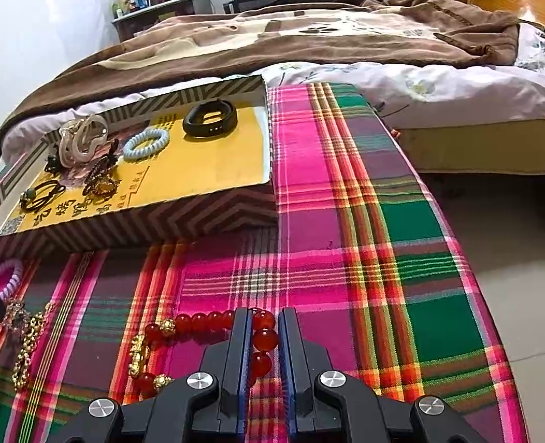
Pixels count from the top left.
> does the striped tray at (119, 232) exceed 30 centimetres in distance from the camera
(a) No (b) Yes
a
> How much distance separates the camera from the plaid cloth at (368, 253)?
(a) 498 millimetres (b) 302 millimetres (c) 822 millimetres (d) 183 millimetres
d
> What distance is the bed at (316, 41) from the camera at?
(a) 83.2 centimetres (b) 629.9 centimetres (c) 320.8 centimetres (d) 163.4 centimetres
a
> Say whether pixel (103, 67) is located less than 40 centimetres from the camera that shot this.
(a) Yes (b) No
b
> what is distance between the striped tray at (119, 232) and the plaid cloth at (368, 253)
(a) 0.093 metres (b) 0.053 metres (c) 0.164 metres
c
